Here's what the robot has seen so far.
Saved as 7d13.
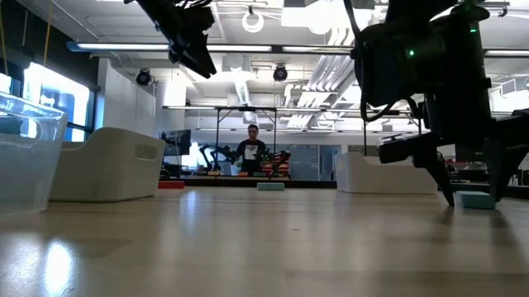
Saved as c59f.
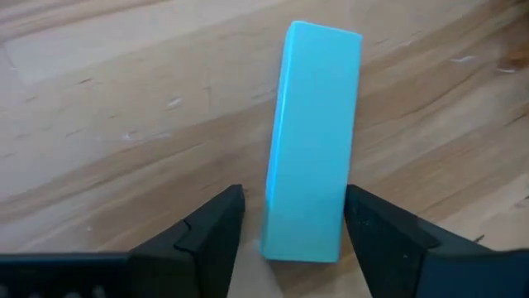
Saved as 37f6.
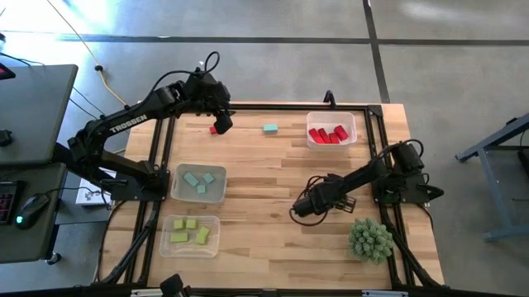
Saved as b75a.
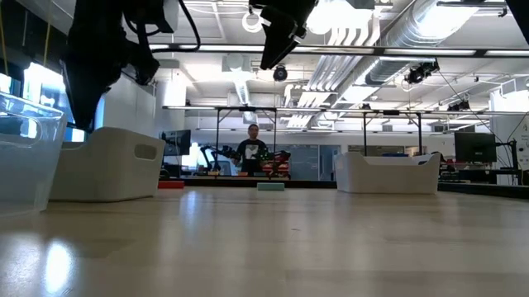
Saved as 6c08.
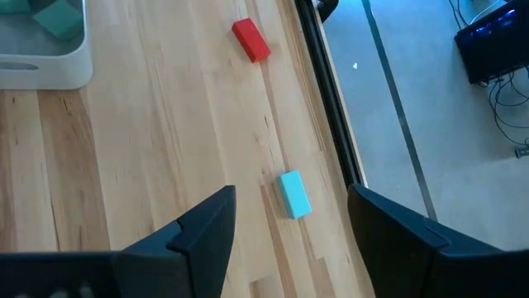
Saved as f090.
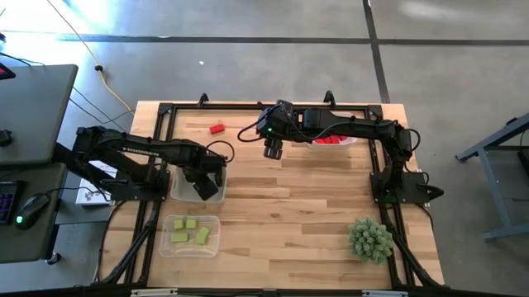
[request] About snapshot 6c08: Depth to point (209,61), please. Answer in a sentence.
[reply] The distance from the camera to point (209,61) is 36.9 cm.
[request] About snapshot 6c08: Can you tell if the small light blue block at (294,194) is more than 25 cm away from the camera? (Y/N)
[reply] Y
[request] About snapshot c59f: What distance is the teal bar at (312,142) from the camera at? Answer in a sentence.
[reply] The camera's distance to the teal bar at (312,142) comes out to 9.9 cm.
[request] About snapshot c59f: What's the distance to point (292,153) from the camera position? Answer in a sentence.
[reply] The estimated depth of point (292,153) from the camera is 9.7 cm.
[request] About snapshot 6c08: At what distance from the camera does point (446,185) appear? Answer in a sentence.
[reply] In camera coordinates, point (446,185) has a depth of 186.6 cm.
